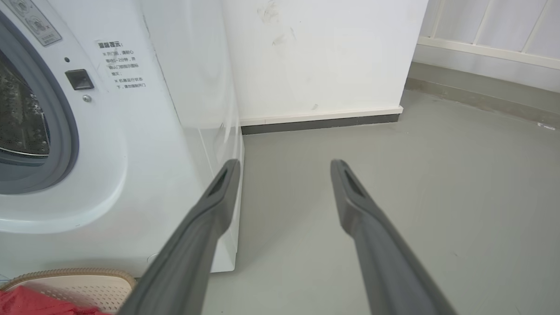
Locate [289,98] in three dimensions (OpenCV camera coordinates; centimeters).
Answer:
(3.5, -23.3, 89.6)

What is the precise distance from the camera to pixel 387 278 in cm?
6.3

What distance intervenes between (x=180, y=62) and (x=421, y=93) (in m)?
1.28

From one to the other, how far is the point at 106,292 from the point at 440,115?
131.0cm

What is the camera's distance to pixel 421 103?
1.12m

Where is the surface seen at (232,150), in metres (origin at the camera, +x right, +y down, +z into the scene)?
(-0.130, -0.021, 0.617)

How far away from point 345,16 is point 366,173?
52.3cm

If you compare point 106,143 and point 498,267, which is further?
point 498,267

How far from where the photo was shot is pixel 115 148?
0.31 m

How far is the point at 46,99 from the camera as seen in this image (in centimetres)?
25.4

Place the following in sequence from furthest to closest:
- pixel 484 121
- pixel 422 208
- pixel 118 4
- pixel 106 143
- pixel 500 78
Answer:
pixel 500 78 → pixel 484 121 → pixel 422 208 → pixel 106 143 → pixel 118 4

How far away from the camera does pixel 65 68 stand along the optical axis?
0.780ft

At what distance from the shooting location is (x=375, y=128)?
0.97 meters

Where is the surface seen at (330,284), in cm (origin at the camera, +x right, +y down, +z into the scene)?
(11.5, 28.9, 52.3)

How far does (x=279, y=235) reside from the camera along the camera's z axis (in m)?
0.62

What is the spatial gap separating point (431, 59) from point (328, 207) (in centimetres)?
121.4

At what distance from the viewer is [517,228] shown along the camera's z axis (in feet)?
1.93

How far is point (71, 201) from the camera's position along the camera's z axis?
369 mm

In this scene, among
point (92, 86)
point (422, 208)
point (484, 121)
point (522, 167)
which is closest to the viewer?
point (92, 86)

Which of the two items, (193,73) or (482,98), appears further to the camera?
(482,98)

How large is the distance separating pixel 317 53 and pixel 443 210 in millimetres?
637

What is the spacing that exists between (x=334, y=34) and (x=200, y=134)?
63.6 cm

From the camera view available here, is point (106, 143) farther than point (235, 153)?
No
